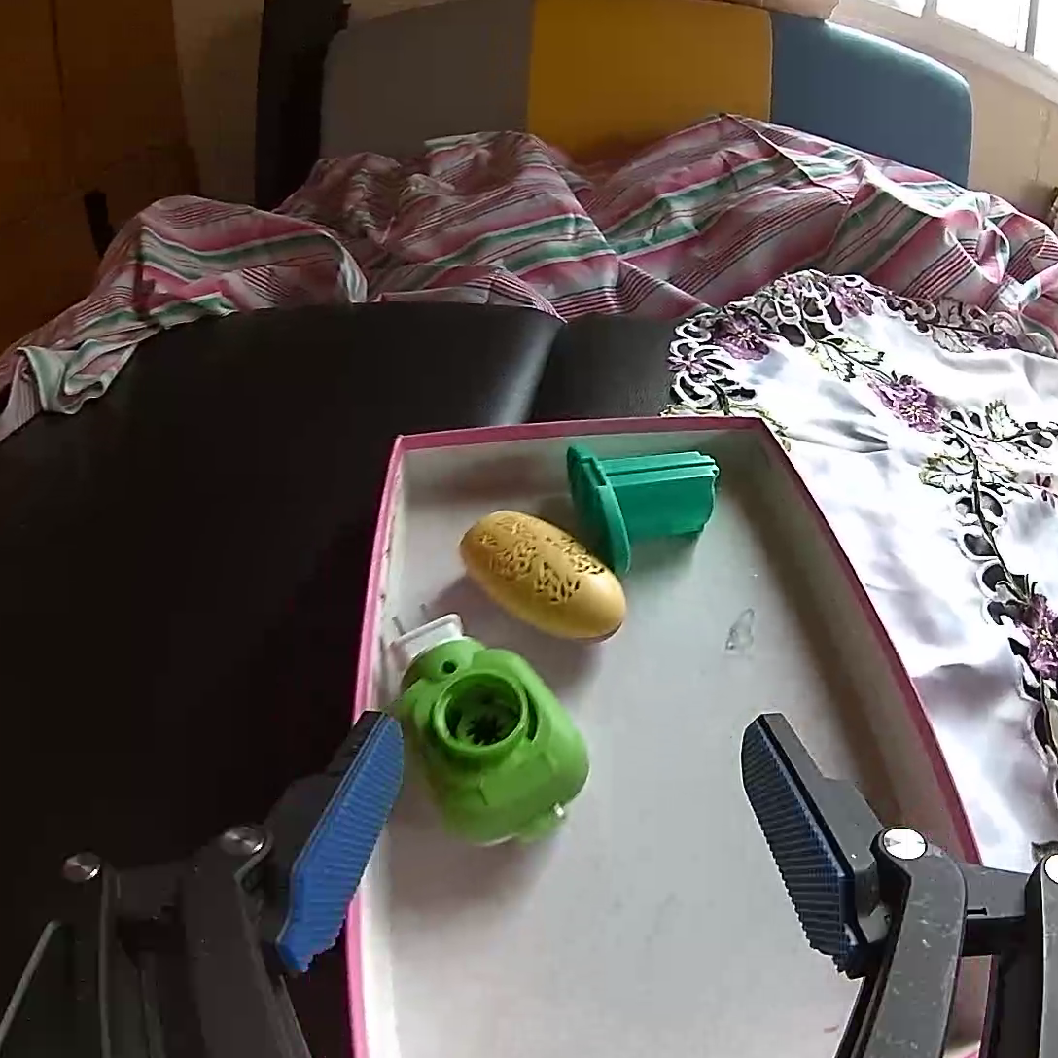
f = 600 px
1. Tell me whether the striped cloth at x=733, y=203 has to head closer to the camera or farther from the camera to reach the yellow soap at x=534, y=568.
Closer.
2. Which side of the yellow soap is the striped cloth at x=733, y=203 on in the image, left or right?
Right.
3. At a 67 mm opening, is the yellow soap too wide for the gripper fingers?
No.
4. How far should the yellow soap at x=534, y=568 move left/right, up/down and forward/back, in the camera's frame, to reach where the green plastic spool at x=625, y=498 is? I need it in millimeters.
Right 36 mm, up 28 mm, forward 23 mm.
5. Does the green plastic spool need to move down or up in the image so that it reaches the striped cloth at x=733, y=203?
Up.
